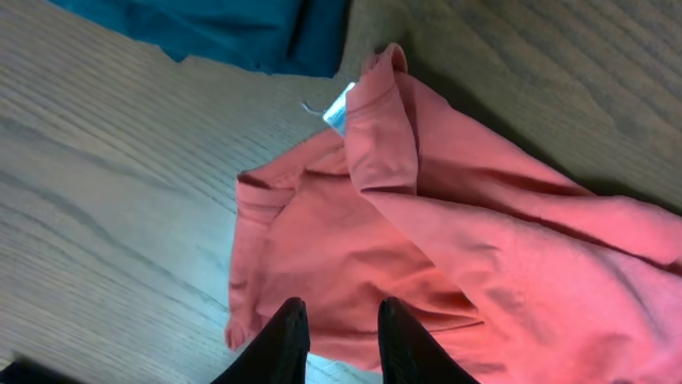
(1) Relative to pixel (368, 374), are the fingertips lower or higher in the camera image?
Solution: higher
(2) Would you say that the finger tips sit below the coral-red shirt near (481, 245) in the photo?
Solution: yes
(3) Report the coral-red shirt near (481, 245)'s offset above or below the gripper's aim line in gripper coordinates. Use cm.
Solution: 6.1 centimeters down
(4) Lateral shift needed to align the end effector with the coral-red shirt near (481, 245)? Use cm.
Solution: 9.2 centimeters to the right
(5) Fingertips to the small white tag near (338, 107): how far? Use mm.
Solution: approximately 170 millimeters
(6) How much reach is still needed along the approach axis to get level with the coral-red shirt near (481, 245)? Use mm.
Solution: approximately 121 millimeters
